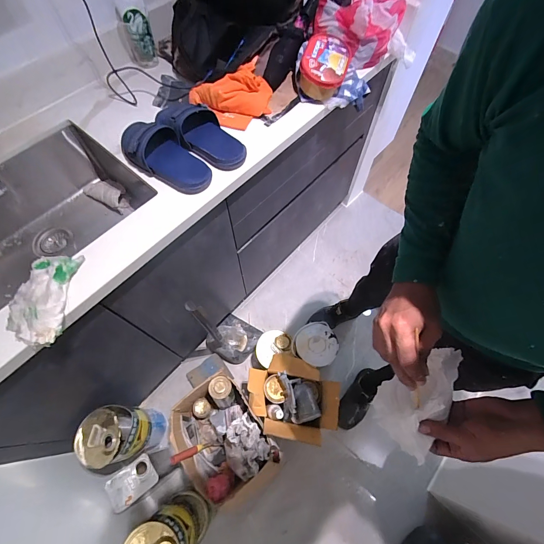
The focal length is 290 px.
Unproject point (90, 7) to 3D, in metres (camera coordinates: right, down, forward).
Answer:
(-0.482, -0.703, 0.783)

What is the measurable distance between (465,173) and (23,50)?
1.133 metres

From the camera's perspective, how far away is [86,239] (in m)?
0.959

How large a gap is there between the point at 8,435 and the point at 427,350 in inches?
37.30

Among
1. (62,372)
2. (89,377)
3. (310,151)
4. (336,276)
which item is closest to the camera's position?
(62,372)

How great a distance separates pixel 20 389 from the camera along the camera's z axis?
0.637 meters

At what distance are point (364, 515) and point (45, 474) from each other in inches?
44.79

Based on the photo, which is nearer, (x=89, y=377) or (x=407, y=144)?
(x=89, y=377)

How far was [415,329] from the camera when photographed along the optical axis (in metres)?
0.382

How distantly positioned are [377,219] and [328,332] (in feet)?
2.706

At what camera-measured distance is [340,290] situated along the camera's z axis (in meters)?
1.515

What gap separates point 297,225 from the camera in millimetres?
1415

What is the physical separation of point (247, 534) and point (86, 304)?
42.89 inches

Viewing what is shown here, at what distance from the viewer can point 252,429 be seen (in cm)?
100.5

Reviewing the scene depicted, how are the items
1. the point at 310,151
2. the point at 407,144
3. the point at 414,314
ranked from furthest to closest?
the point at 407,144 → the point at 310,151 → the point at 414,314

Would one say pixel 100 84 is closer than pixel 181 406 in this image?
Yes

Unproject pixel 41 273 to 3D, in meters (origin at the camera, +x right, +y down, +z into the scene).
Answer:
(-0.472, 0.004, 0.599)

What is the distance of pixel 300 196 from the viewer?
116.8 cm

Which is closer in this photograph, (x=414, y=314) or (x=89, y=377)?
(x=414, y=314)

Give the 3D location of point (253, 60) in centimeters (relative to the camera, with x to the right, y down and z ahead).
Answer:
(-4.8, -56.4, 78.5)

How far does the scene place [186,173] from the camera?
2.325ft

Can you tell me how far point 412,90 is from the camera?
4.252 ft

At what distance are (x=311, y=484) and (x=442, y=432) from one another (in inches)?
40.93
